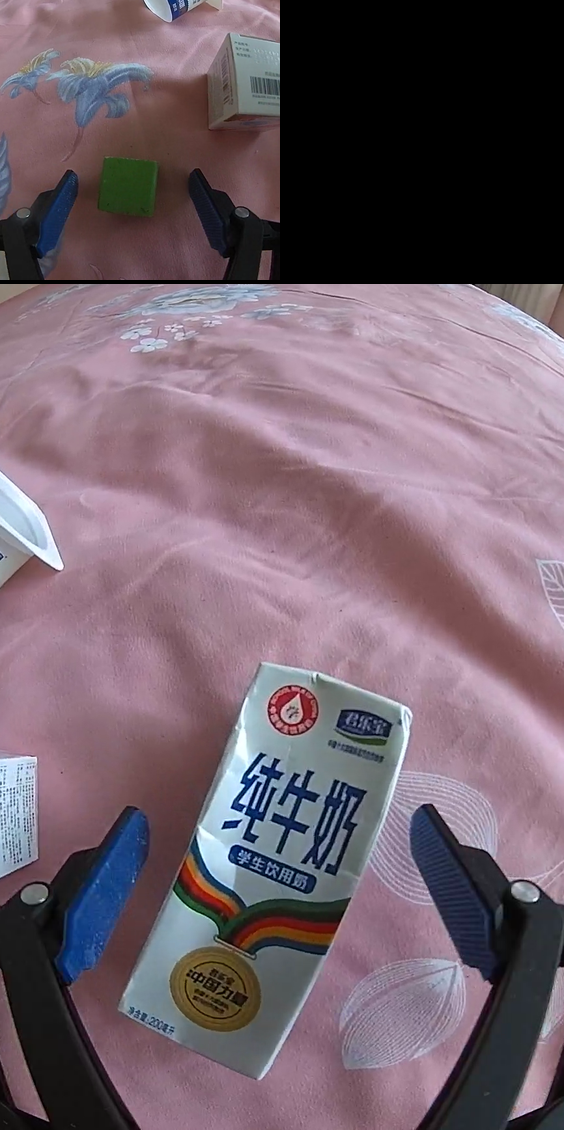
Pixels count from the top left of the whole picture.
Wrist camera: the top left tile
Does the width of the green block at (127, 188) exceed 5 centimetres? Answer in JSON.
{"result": false}

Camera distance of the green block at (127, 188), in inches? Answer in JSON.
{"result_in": 3.7}

